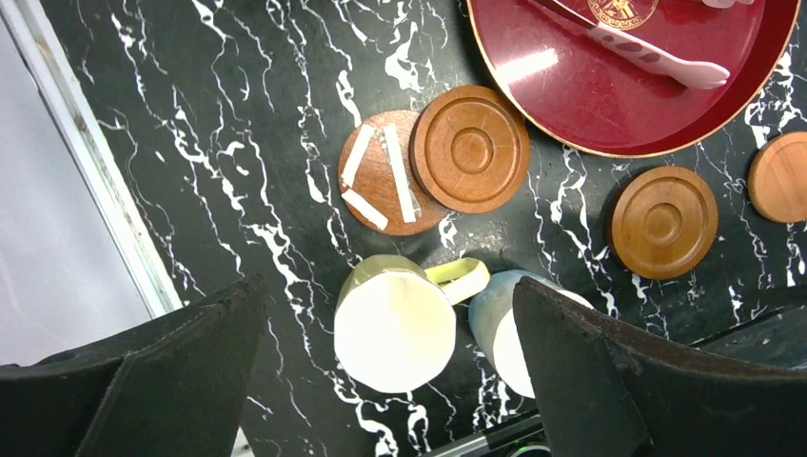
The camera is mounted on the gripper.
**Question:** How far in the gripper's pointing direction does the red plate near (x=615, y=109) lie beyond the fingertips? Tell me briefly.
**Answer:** The red plate near (x=615, y=109) is 24.8 centimeters ahead.

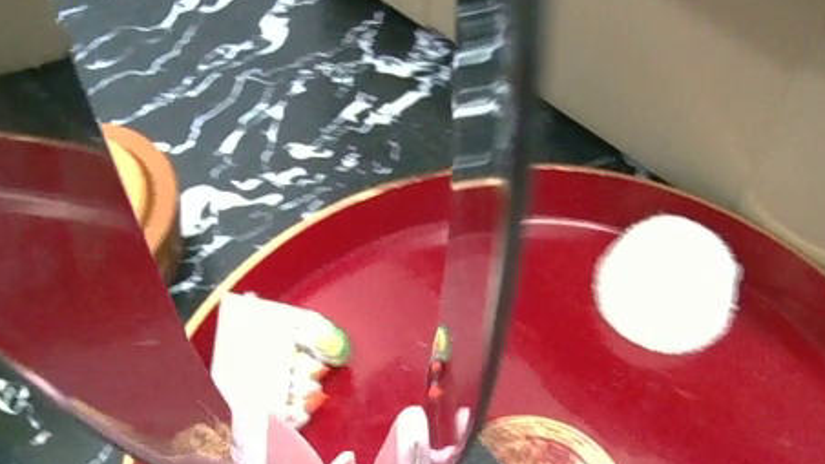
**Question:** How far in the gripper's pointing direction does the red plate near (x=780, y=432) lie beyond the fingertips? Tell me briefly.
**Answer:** The red plate near (x=780, y=432) is 8.4 centimeters ahead.

